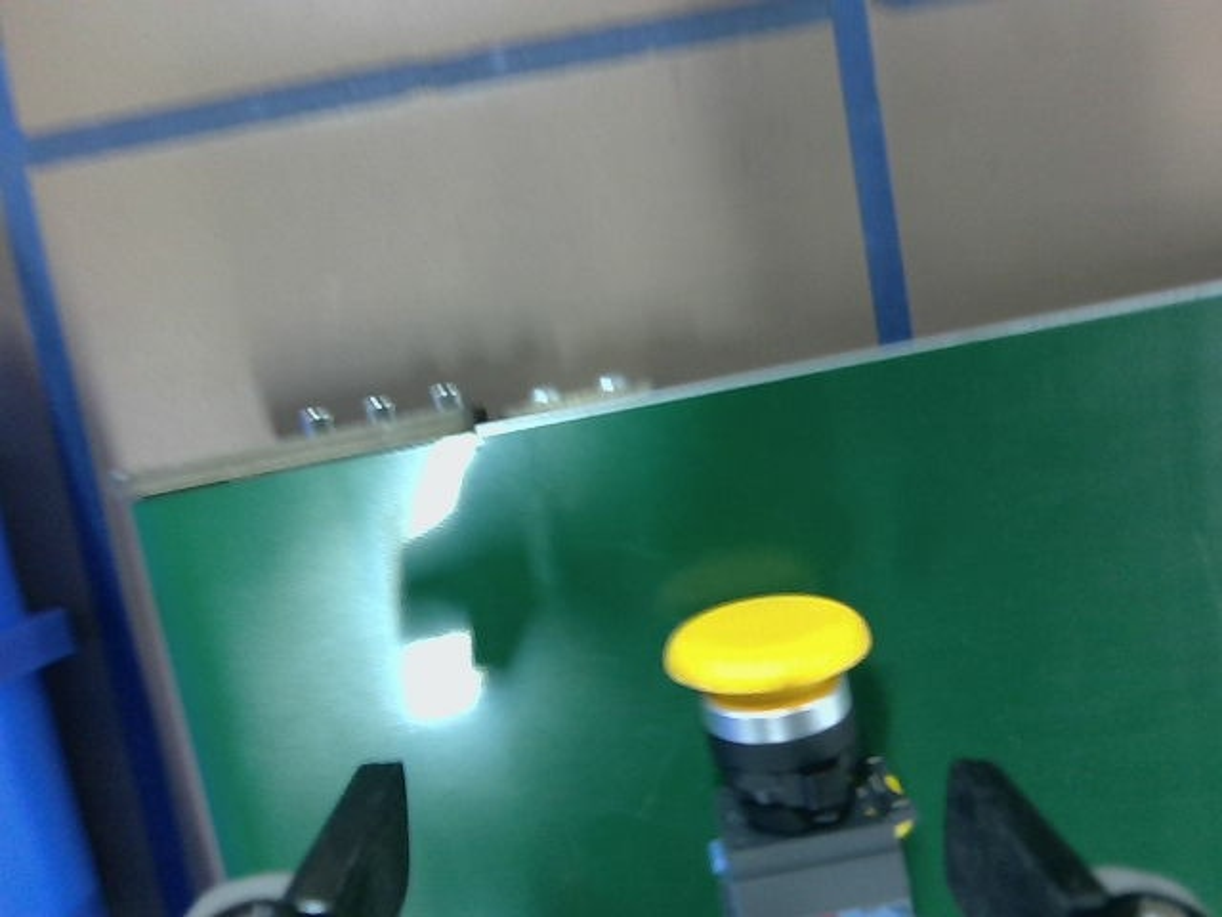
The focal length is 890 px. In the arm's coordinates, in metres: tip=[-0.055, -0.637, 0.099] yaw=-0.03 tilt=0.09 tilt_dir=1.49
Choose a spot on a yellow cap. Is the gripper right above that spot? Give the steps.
Yellow cap: pixel (766, 650)
Going straight down, the gripper lands at: (673, 718)
Error right in the picture: about 0.018 m
Error up in the picture: about 0.018 m
Picture right, in the arm's axes = (cos(yaw), sin(yaw)) = (cos(-0.03), sin(-0.03)) = (1.000, -0.030)
Picture up, in the arm's axes = (-sin(yaw), cos(yaw)) = (0.030, 1.000)
Move = error right * picture right + error up * picture up = 0.018 * (1.000, -0.030) + 0.018 * (0.030, 1.000) = (0.019, 0.017) m
Goal = tip + move = (-0.055, -0.637) + (0.019, 0.017) = (-0.036, -0.620) m
Length of the move = sqrt(0.019^2 + 0.017^2) = 0.025 m
Lined up (within 0.02 m)? 0.025 >= 0.02, so no
